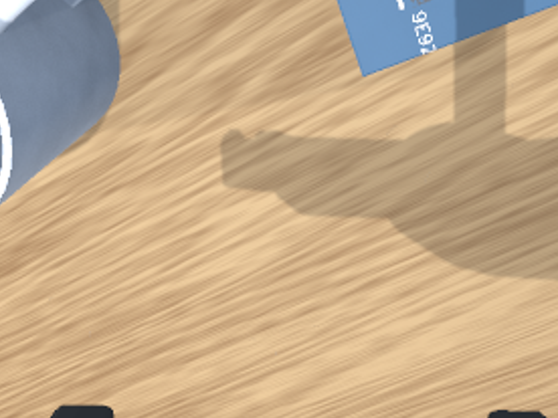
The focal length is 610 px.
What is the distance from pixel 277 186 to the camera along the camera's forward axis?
324 mm

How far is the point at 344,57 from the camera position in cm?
29.2

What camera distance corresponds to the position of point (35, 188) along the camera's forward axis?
340 mm

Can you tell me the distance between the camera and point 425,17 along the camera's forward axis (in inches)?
7.69

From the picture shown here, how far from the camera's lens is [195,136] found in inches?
12.48
